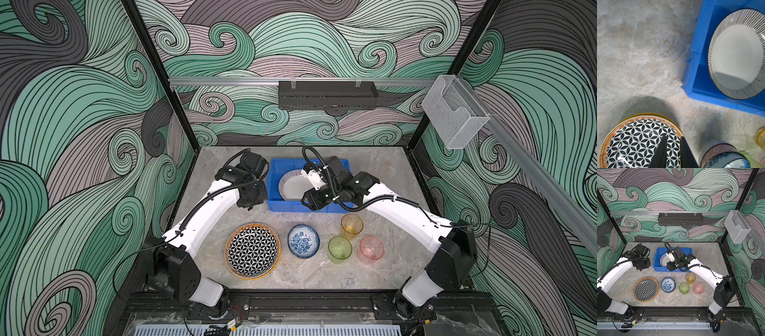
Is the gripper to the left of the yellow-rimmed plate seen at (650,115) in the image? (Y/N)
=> N
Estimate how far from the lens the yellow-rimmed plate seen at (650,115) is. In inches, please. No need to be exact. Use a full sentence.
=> The estimated depth of the yellow-rimmed plate seen at (650,115) from the camera is 8 inches.
